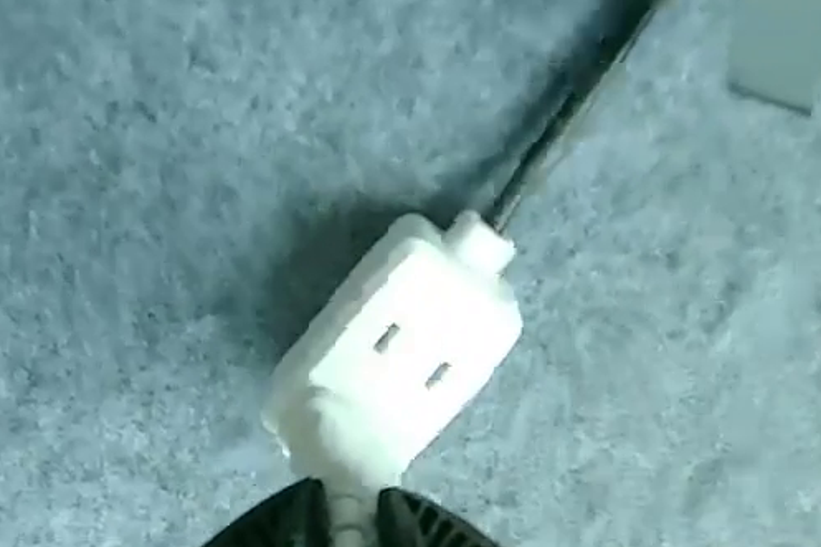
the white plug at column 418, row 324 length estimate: 5.3 centimeters
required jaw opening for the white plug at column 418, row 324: 2.9 centimeters
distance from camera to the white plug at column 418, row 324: 12.3 centimeters
